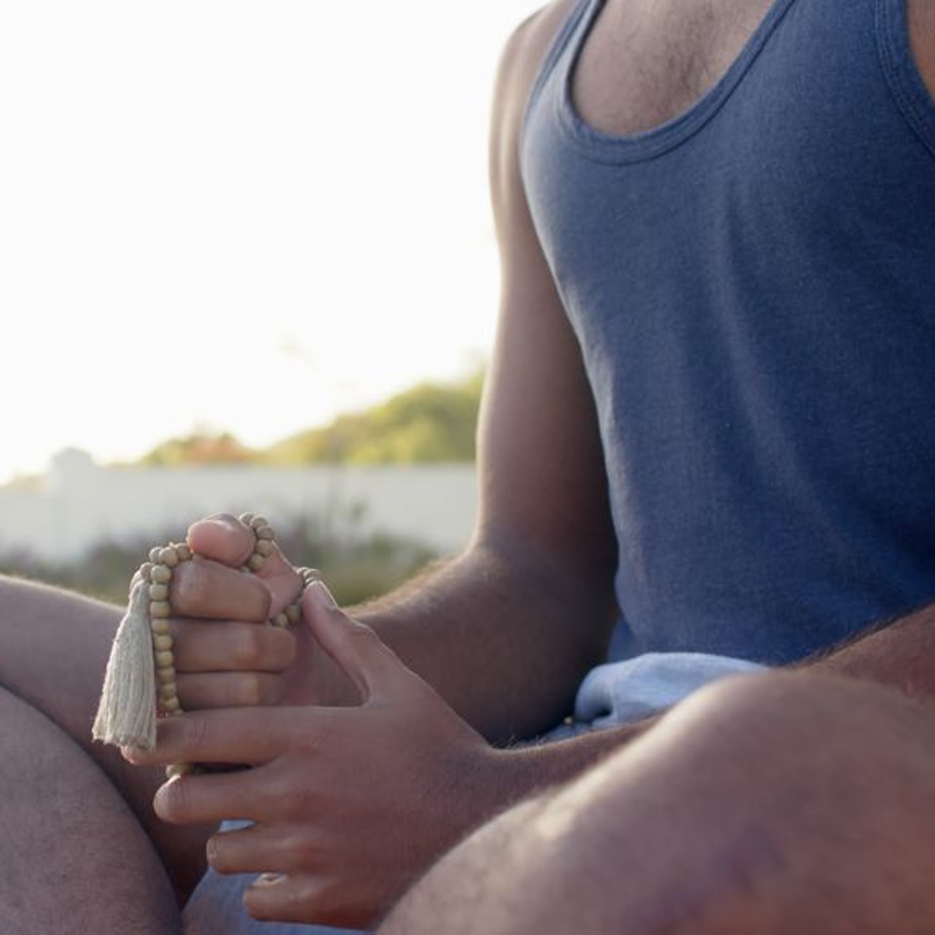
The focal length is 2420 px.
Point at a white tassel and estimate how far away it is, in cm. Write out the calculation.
Location: (128, 676)
Edges: (122, 747), (143, 565)
Span in pixels = √((143 - 122)² + (747 - 565)²) = 183 px
Actual span ≈ 8.8 cm
Distance from the camera = focal length × actual span / span in pixels = 2420 × 8.8 / 183 = 116.4 cm
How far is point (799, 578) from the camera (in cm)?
134.6
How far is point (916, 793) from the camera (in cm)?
92.0
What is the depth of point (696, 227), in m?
1.378
